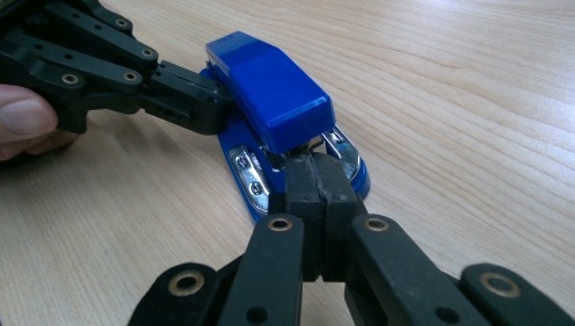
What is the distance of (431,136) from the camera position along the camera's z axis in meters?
0.151

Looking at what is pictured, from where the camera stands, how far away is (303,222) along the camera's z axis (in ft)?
0.249

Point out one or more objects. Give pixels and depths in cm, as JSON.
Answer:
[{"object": "stapler", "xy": [275, 102], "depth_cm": 8.5}]

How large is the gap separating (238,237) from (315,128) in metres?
0.073

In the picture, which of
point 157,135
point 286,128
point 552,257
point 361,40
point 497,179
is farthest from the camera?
point 361,40

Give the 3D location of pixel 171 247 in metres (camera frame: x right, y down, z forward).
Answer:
(-0.054, 0.040, 0.138)

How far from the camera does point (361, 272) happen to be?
0.222 ft

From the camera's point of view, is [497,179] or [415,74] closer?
[497,179]

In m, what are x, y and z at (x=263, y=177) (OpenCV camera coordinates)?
(-0.010, 0.006, 0.124)

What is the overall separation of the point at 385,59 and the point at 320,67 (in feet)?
0.140

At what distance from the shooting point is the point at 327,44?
0.213 metres

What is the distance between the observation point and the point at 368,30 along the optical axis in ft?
0.708

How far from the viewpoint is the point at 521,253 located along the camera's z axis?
111mm

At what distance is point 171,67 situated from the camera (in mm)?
142

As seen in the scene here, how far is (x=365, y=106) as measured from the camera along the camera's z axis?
171mm

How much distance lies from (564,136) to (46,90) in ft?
0.739

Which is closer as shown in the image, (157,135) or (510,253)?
(510,253)

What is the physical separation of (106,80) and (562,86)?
0.224m
